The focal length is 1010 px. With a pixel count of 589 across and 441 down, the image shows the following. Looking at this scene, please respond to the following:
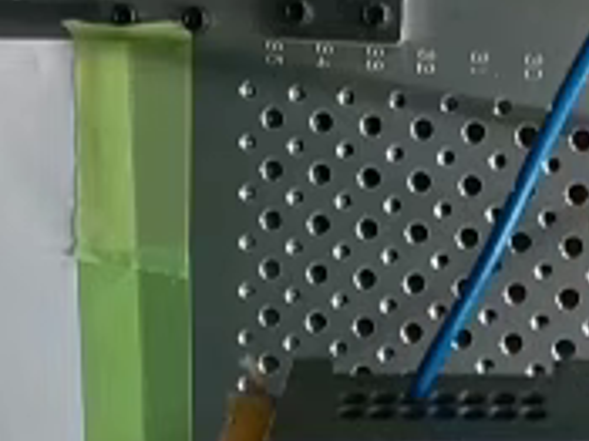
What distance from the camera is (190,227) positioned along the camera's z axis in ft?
1.380

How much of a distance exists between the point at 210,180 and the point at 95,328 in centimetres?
8.5

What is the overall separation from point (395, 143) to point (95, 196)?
129 mm

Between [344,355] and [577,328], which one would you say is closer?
[577,328]

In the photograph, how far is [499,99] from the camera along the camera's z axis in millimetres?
370

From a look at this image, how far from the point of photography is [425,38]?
0.376 m

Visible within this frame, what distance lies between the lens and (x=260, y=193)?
0.407 m

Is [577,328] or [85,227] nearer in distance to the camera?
[577,328]

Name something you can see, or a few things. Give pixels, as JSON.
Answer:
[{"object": "black connector", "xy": [435, 425]}, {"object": "blue cable", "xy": [536, 163]}]

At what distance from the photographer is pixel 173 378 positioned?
0.434 metres

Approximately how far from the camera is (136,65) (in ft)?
1.368

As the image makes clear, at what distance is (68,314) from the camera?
0.447 m

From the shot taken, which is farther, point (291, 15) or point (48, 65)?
point (48, 65)

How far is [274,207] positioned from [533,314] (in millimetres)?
111

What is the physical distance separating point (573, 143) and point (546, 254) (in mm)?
42

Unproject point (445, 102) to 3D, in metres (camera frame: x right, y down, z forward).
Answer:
(0.056, -0.044, 0.379)

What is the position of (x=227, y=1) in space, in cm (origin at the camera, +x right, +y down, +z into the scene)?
(-2.5, -8.3, 40.0)

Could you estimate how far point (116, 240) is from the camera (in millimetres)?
433
